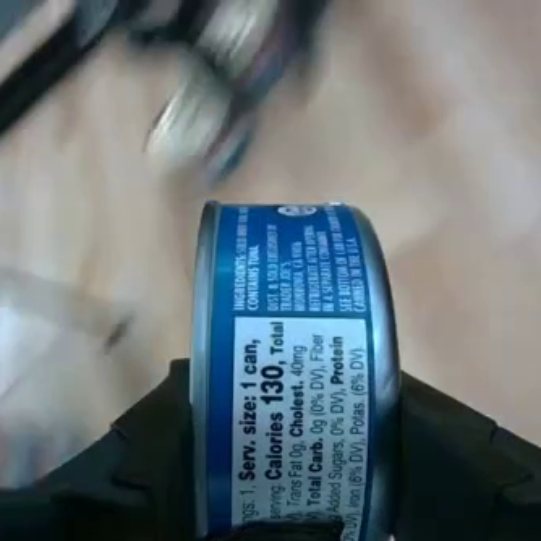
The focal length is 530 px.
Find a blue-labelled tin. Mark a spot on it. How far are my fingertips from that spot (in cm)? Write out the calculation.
Where the fingertips would meet: pixel (283, 388), depth ~ 11.0 cm
Blue-labelled tin: pixel (298, 381), depth ~ 8.5 cm
Forward = object depth - fingertip depth = 8.5 - 11.0 = -2.5 cm
Right of the fingertips ~ 0.0 cm
Down from the fingertips ~ -0.5 cm
Distance = sqrt(forward**2 + right**2 + down**2) = sqrt((-2.5)**2 + 0.0**2 + (-0.5)**2) = 2.5 cm
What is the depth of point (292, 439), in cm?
8.4
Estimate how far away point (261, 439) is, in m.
0.084
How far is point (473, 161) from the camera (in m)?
0.356
